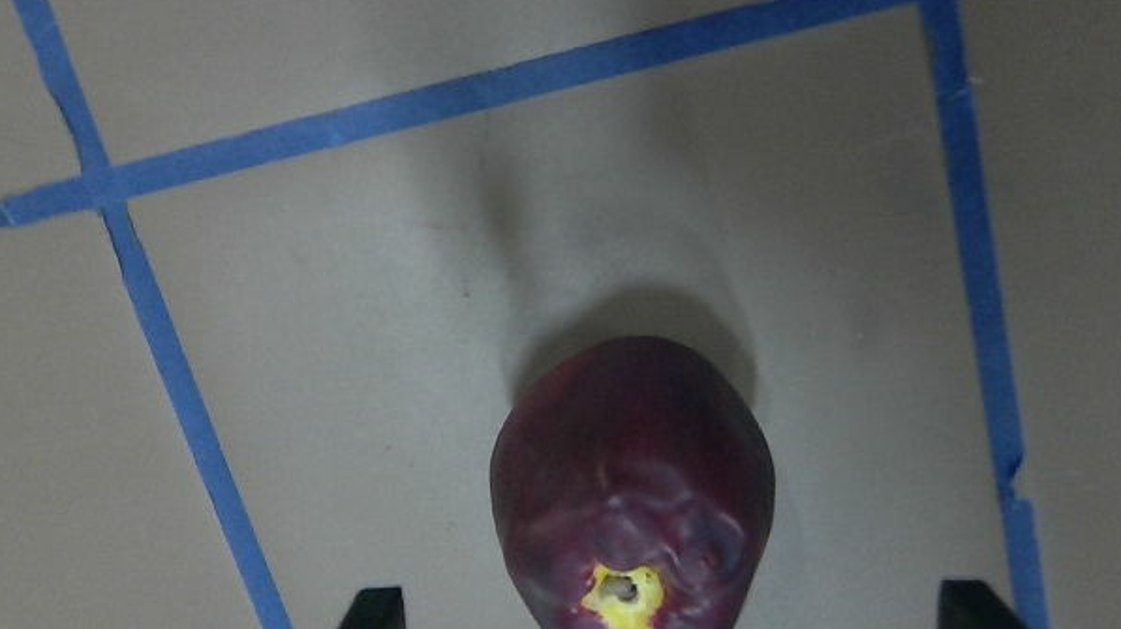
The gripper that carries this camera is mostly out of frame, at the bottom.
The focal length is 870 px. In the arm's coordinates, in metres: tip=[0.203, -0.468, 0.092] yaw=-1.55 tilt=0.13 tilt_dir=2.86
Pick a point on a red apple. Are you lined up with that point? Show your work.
Red apple: pixel (633, 464)
Going straight down, the gripper lands at: (660, 507)
Error right in the picture: about -0.006 m
Error up in the picture: about 0.008 m
Picture right, in the arm's axes = (cos(yaw), sin(yaw)) = (cos(-1.55), sin(-1.55)) = (0.021, -1.000)
Picture up, in the arm's axes = (-sin(yaw), cos(yaw)) = (1.000, 0.021)
Move = error right * picture right + error up * picture up = -0.006 * (0.021, -1.000) + 0.008 * (1.000, 0.021) = (0.008, 0.006) m
Target = tip + move = (0.203, -0.468) + (0.008, 0.006) = (0.211, -0.462) m
Distance to move = sqrt(0.008^2 + 0.006^2) = 0.010 m
Lined up (within 0.02 m)? 0.010 < 0.02, so yes
